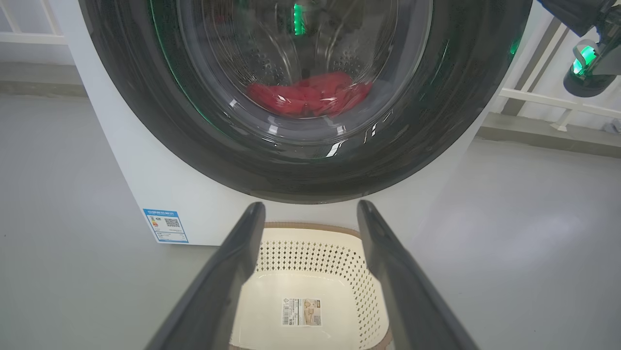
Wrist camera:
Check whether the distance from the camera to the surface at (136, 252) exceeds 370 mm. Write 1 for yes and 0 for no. 1
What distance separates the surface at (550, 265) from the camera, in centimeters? 71 cm from the camera.
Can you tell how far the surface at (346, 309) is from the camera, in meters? It's about 0.50 m away.
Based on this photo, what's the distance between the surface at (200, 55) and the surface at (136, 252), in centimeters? It's about 49 cm.
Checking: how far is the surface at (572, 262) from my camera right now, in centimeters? Maybe 73 cm.
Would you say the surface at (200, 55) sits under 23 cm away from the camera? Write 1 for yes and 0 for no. 0
